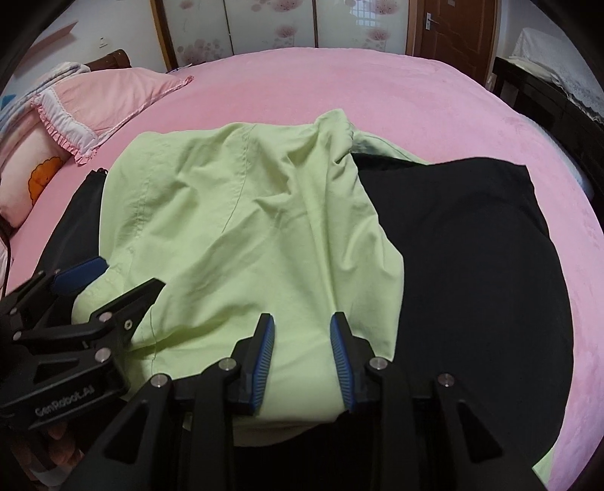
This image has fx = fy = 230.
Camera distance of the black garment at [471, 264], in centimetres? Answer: 11.2 cm
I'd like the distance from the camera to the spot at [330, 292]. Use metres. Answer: 0.117 m
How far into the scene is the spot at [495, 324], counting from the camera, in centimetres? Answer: 8.8 cm
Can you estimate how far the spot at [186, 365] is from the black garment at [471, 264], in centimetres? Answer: 17.2 cm
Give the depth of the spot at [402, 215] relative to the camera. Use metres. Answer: 0.140 m
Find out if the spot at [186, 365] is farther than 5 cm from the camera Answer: Yes
